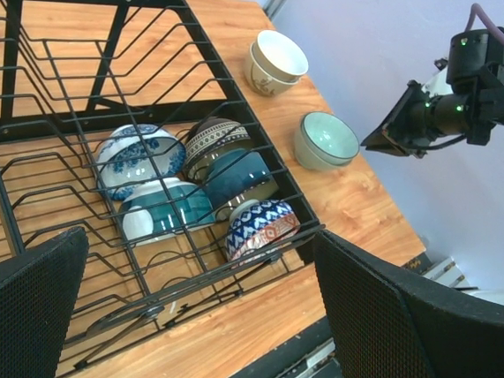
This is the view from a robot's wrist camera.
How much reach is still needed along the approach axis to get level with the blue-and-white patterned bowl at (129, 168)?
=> 24.7 centimeters
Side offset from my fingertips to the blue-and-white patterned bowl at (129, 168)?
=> Left: 9.3 centimeters
